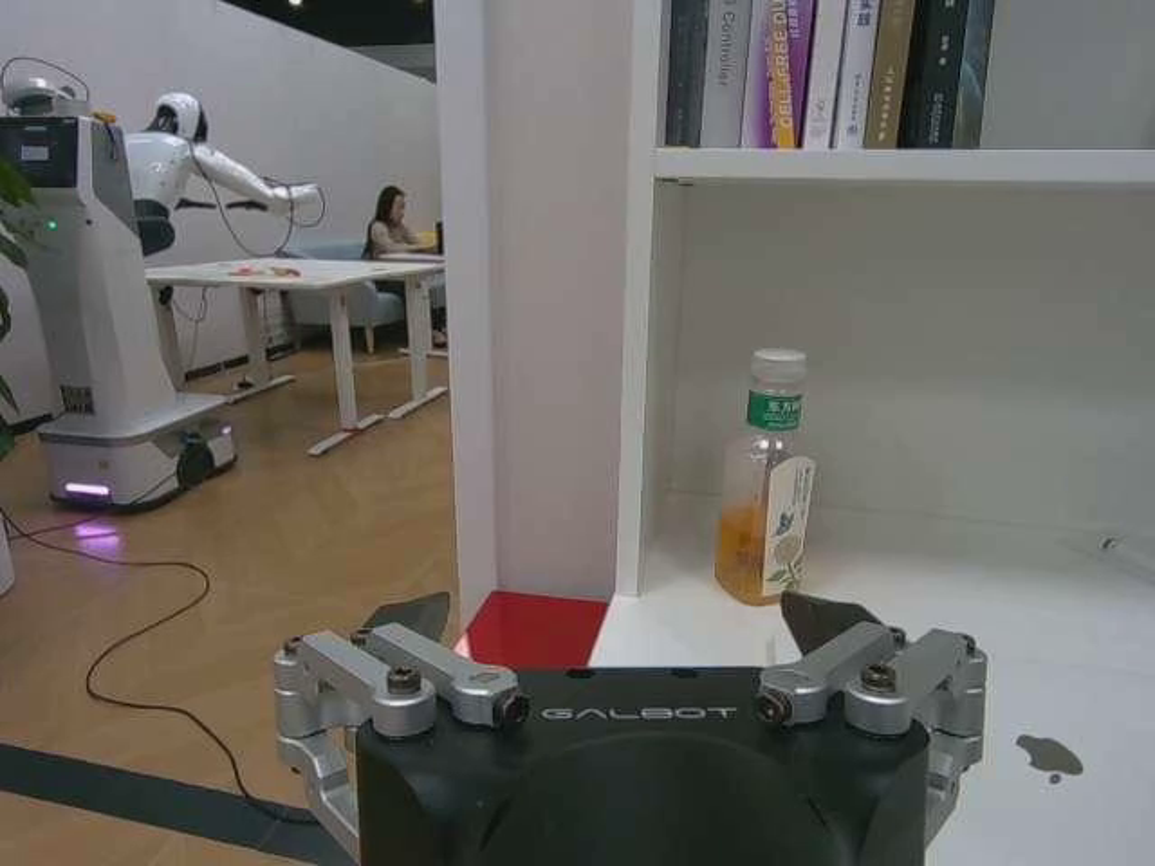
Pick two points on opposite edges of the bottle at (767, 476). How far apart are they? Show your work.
Physical size ≈ 20.4 cm
Endpoints: (753, 604), (782, 349)
Apparent size = √((782 − 753)² + (604 − 349)²) = 257 px
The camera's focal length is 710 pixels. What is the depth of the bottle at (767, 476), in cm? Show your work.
Distance = focal length × physical size / apparent size = 710 × 20.4 / 257 = 56.4 cm
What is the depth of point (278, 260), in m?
3.60
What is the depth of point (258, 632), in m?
1.81
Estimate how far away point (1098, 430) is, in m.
0.68
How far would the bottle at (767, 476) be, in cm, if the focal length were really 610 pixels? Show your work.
Distance = focal length × physical size / apparent size = 610 × 20.4 / 257 = 48.4 cm
